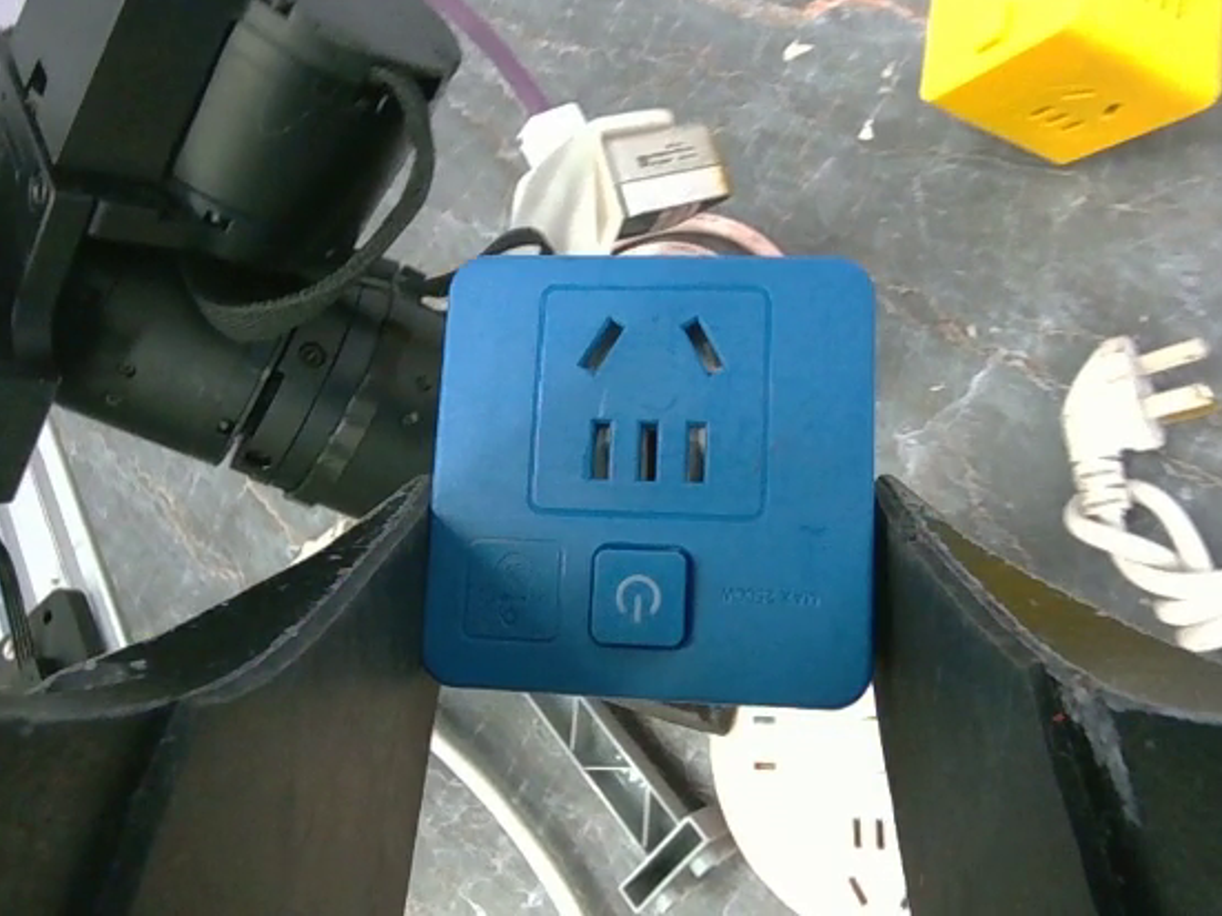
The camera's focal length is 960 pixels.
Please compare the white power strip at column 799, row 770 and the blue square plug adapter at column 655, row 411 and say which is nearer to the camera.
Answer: The blue square plug adapter
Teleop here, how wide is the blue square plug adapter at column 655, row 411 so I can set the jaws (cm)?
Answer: Approx. 5.7 centimeters
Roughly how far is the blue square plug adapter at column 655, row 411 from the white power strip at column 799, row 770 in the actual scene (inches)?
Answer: Approx. 7.4 inches
